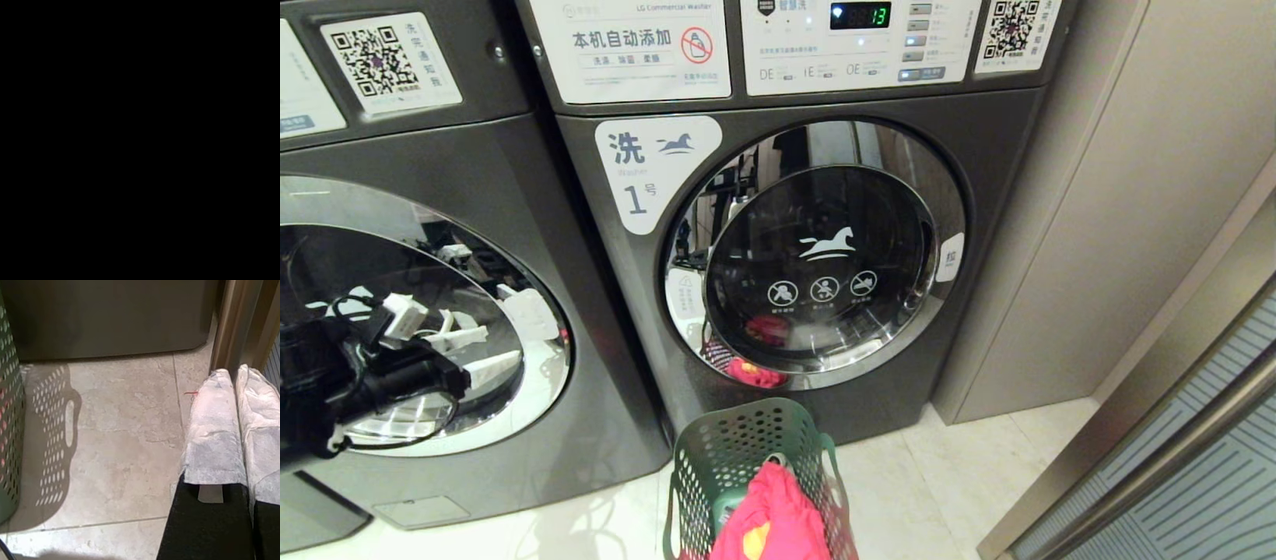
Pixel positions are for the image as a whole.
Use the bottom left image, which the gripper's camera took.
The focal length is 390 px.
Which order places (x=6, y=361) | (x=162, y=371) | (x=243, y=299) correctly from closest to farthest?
1. (x=243, y=299)
2. (x=6, y=361)
3. (x=162, y=371)

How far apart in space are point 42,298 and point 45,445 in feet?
0.991

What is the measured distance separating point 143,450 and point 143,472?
5.1 centimetres

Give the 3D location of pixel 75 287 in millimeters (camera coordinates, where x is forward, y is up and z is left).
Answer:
(780, 263, 124)

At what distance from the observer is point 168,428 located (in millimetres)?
872

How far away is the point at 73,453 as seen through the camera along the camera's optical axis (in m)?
0.847

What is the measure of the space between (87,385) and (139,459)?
226 millimetres

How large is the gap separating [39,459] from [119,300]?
0.366 metres

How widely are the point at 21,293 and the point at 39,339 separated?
0.133 meters

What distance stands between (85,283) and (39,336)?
0.189 meters

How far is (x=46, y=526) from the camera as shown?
77.1 centimetres

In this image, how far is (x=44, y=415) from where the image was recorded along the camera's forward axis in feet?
2.942

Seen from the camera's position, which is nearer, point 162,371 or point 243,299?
point 243,299

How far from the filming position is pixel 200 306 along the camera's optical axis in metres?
0.848

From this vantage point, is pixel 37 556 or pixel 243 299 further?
pixel 37 556

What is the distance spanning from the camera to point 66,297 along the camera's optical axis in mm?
802

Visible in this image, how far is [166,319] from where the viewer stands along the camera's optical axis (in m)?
0.868

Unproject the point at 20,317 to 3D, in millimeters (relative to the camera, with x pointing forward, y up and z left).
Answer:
(849, 216, 246)

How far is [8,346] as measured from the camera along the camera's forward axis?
28.37 inches

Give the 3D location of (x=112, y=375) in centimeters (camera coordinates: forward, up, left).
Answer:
(95.1, 11.0, 6.2)

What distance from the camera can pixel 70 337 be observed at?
905 millimetres

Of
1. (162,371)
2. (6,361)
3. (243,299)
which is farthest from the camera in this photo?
(162,371)

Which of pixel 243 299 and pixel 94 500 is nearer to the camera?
pixel 243 299
